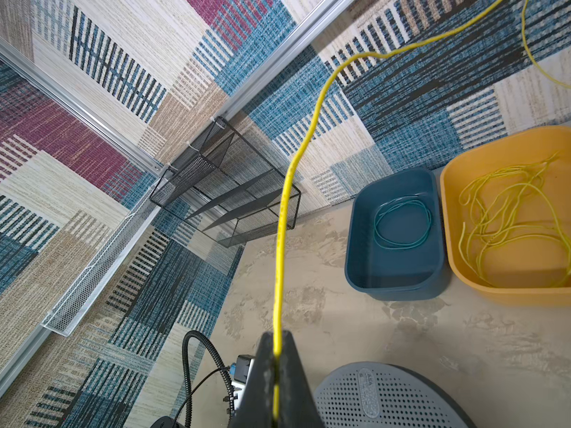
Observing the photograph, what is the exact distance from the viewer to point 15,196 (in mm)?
570

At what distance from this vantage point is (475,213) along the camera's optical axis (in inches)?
16.69

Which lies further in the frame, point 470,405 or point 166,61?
point 166,61

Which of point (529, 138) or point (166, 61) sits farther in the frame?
point (166, 61)

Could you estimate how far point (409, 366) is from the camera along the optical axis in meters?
0.369

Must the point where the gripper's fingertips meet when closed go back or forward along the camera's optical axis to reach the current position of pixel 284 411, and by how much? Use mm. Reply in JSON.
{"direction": "back", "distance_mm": 34}

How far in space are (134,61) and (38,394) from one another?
0.749 metres

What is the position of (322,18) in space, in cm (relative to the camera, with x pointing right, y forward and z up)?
(5.7, 37.4, 28.5)

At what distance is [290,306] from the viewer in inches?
23.74

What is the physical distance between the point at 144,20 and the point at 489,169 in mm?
708

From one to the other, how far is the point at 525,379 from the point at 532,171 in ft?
0.962

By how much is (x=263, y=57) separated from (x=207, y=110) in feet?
0.672

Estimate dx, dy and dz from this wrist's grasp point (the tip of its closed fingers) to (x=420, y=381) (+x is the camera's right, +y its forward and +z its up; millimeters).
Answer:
(162, 195, -134)

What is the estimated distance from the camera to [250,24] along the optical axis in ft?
1.451

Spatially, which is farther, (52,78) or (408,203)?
(52,78)

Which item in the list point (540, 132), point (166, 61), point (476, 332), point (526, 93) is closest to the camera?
point (476, 332)

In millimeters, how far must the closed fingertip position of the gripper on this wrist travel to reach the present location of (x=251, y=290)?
691

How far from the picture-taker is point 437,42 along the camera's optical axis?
40.8cm

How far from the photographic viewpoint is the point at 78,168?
26.73 inches

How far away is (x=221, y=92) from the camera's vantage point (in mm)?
562

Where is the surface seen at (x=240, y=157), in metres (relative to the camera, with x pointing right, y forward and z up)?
(-0.135, 0.714, 0.157)

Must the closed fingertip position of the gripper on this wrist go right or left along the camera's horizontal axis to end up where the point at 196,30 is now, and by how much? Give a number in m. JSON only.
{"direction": "left", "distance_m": 0.173}

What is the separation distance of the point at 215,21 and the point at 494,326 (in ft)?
2.114

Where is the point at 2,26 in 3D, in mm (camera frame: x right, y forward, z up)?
(-704, 565, 436)

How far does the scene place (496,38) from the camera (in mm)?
386

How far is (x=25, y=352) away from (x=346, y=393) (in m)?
0.679

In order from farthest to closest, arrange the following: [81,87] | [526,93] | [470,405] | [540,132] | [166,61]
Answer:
1. [81,87]
2. [166,61]
3. [526,93]
4. [540,132]
5. [470,405]
